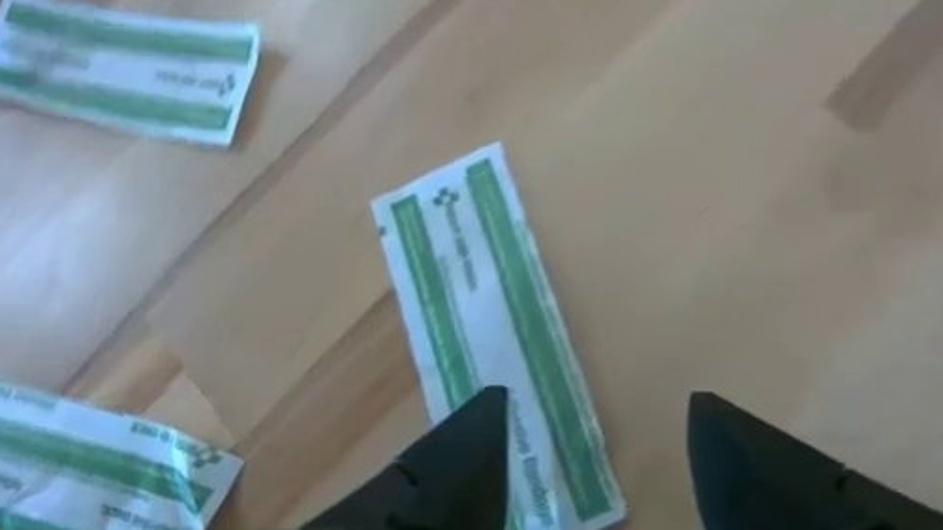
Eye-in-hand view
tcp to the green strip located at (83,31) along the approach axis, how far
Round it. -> 10 cm
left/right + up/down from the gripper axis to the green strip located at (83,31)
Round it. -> 15 cm left and 7 cm up
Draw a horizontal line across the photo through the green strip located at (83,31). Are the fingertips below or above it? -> below
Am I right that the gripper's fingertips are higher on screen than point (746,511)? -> yes
